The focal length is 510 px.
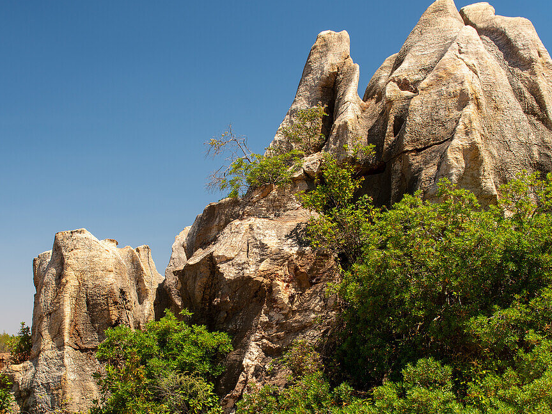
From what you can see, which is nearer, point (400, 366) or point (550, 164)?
point (400, 366)

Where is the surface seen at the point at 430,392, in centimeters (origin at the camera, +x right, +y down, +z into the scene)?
(205, 246, 683)

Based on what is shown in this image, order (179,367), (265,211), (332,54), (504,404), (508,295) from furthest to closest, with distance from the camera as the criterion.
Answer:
1. (332,54)
2. (265,211)
3. (179,367)
4. (508,295)
5. (504,404)

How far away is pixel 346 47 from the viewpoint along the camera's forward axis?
16814 mm

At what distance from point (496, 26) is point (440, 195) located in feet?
24.5

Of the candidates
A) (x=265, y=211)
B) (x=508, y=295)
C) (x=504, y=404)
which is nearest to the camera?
(x=504, y=404)

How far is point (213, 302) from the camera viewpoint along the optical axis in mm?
12182

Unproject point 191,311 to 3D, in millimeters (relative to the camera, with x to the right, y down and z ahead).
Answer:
(-2148, 2665, 12789)

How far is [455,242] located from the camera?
26.7 ft

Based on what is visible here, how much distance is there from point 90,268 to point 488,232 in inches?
392

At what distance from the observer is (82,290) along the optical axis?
1313cm

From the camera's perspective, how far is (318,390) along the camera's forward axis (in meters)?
8.43

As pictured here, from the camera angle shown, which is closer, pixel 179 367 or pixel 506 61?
pixel 179 367

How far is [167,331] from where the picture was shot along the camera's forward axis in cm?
1123

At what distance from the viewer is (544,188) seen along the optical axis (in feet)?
30.5

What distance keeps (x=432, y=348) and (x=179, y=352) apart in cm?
537

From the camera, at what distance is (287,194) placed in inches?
512

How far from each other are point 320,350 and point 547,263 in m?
4.21

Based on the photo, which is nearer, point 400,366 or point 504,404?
point 504,404

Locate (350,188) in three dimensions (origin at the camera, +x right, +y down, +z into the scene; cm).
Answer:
(175, -44, 1209)

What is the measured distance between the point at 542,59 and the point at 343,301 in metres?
8.40

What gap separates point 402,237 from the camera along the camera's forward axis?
347 inches

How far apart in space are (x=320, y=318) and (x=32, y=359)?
25.1ft
